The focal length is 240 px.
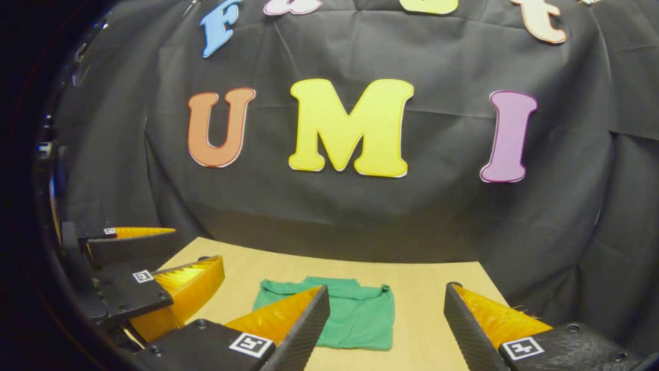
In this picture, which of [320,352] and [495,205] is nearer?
[320,352]

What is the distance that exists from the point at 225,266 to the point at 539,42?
4.454 ft

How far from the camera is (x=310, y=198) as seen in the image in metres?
0.733

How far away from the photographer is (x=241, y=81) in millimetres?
697

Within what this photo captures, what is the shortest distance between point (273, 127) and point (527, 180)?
2.687 feet

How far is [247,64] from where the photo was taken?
26.84 inches

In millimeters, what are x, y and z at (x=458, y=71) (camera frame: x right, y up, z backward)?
(348, 382, -535)

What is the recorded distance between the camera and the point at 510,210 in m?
0.591

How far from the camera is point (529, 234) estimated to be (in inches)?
22.37

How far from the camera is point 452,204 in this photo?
0.639 m

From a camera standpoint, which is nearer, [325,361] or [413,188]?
[325,361]

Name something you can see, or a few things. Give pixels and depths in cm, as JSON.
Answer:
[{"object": "shirt", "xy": [358, 317], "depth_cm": 51.1}]

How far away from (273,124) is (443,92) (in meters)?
0.516

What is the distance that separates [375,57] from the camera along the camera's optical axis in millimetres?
592

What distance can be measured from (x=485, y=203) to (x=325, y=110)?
1.903 ft

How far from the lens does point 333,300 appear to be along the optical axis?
58.1 cm

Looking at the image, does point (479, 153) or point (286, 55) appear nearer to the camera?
point (479, 153)

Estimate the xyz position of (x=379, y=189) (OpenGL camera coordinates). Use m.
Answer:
(0.144, -0.012, -0.678)
